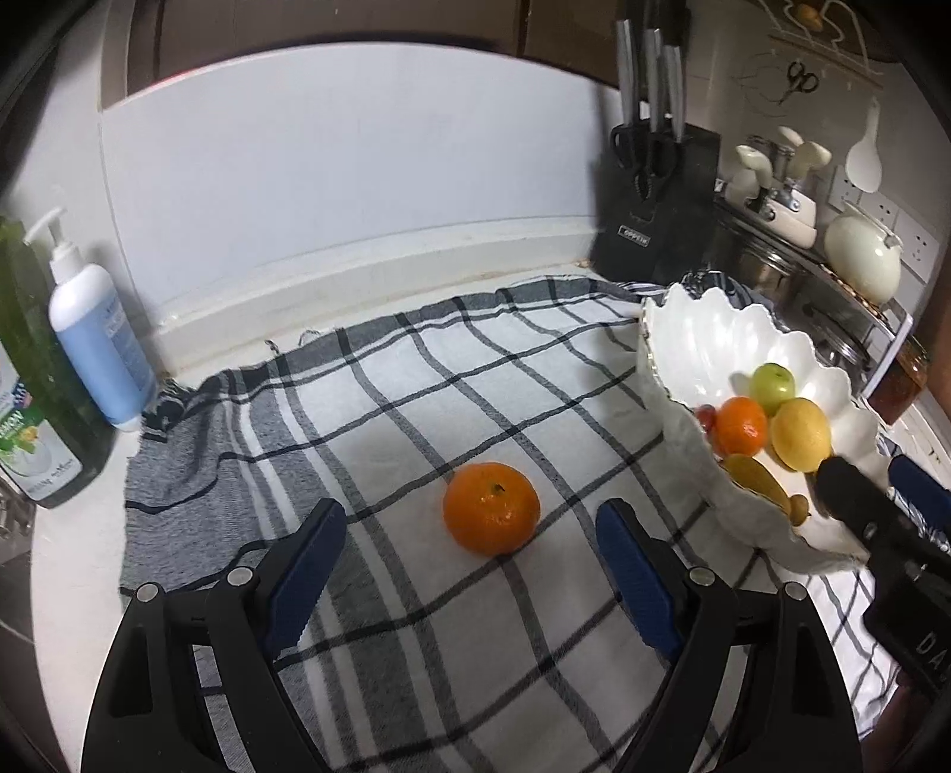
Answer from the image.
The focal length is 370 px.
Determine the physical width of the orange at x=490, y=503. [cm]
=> 4.6
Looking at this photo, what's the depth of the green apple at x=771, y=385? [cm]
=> 23.6
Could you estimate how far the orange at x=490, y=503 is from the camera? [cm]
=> 16.1
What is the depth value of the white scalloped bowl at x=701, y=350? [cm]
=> 28.6
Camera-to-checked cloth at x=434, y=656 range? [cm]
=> 13.9
